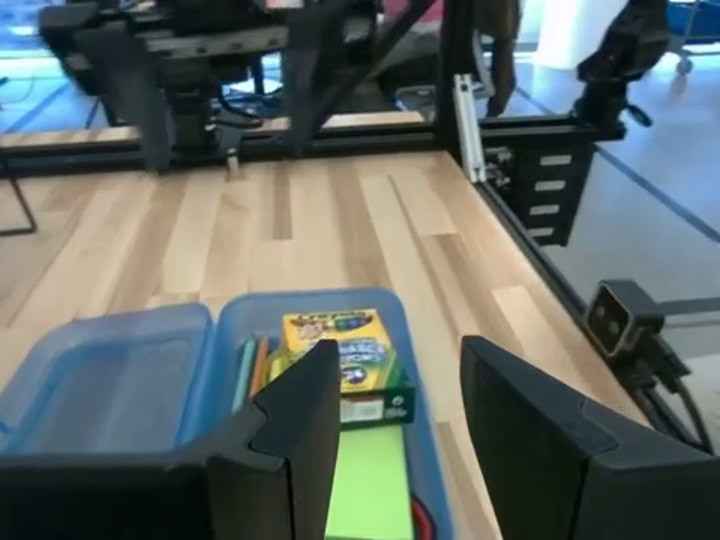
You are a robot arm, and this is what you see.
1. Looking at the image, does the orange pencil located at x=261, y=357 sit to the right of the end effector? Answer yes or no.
no
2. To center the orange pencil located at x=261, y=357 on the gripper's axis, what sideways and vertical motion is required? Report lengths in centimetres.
left 8.2, down 13.1
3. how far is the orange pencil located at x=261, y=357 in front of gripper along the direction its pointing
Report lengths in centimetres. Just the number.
23.1
